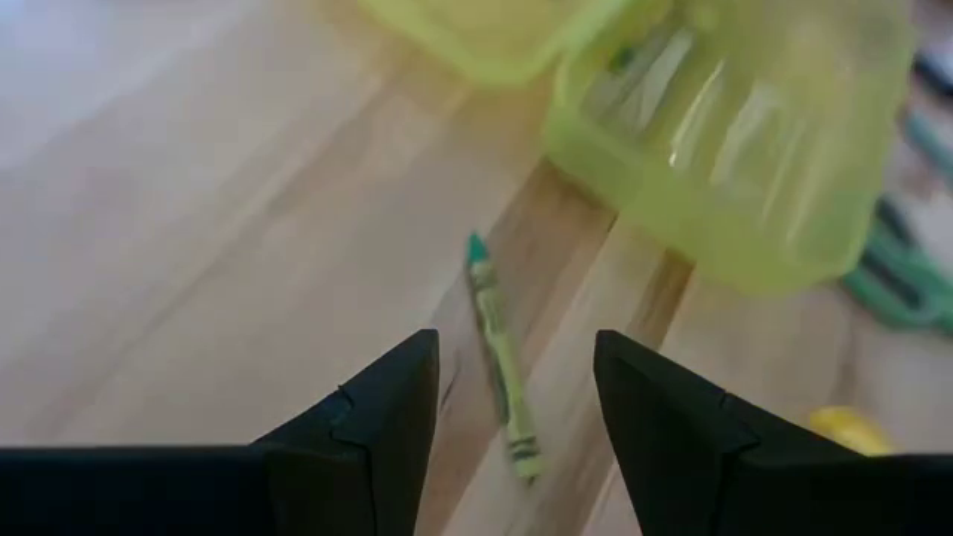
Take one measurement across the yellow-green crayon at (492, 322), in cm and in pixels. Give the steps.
Real size ~ 9.2 cm
Edge pixels: (470, 235), (531, 478)
Apparent size = sqrt((531 - 470)**2 + (478 - 235)**2) = 251 px
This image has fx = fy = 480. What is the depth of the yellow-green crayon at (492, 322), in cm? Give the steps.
Depth = focal length * real size / apparent size = 480 * 9.2 / 251 = 17.6 cm
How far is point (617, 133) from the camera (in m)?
0.232
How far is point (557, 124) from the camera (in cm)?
19.8
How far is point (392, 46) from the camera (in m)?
0.207
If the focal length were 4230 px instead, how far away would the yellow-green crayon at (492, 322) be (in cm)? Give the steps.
Depth = focal length * real size / apparent size = 4230 * 9.2 / 251 = 155.0 cm
